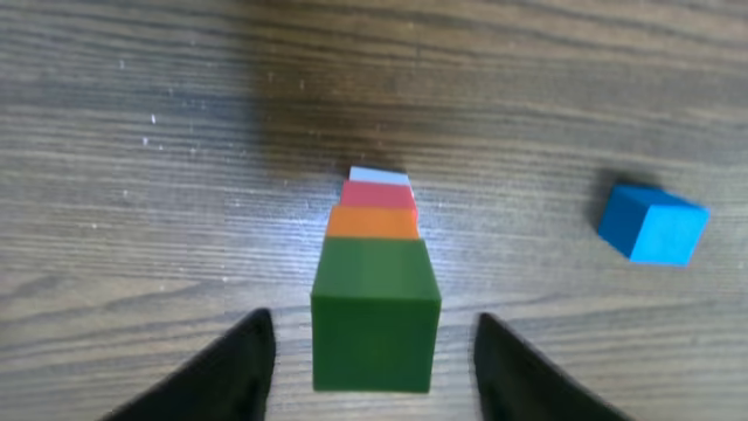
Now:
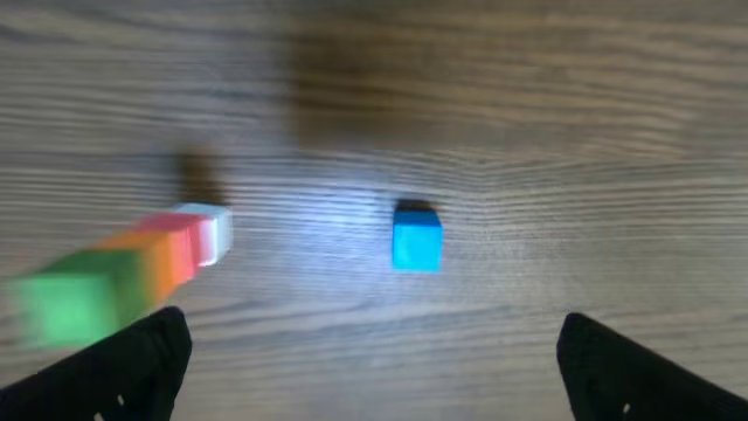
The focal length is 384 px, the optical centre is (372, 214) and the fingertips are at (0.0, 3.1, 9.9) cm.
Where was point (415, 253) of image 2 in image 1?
[668, 243]
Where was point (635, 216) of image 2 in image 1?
out of view
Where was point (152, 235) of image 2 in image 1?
[392, 215]
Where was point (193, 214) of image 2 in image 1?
[397, 185]
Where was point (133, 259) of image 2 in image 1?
[424, 253]
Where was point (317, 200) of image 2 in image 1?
[518, 170]
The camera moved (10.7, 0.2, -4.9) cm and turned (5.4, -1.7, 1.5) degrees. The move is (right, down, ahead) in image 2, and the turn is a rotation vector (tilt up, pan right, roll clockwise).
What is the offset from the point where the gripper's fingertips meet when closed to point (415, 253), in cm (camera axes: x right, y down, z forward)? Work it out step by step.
In image 1: (668, 243)
Lens distortion: small
With the camera's turn undone = (668, 243) rotated by (-5.4, 1.7, -1.5) degrees = (691, 273)
Disparity in x = 691 - 415 = 276 px
Pixels from centre = 691 - 372 = 319 px
Depth = (focal length × move right - pixels from centre × move ahead) / disparity = (384 × 10.7 - 319 × (-4.9)) / 276 = (4108.8 - (-1563.1)) / 276 = 5671.9 / 276 = 20.6 cm
Right of the camera = (x - centre x) × depth / focal length = (415 - 372) × 20.6 / 384 = 2.3 cm
Down from the camera = (y - centre y) × depth / focal length = (253 - 214) × 20.6 / 384 = 2.1 cm
Offset = (right, down, depth) - fingertips = (2.3, 2.1, 20.6) - (0.0, 3.1, 9.9) = (2.3, -1.0, 10.7) cm
Between the fingers? no
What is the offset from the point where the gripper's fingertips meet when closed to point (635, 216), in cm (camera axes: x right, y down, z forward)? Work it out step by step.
In image 1: out of view, so can't triangulate
Depth ≈ 22.6 cm
Right of the camera = (x - centre x) × depth / focal length = (635 - 372) × 22.6 / 384 = 15.5 cm
Down from the camera = (y - centre y) × depth / focal length = (216 - 214) × 22.6 / 384 = 0.1 cm
Offset = (right, down, depth) - fingertips = (15.5, 0.1, 22.6) - (0.0, 3.1, 9.9) = (15.5, -3.0, 12.7) cm
Between the fingers? no
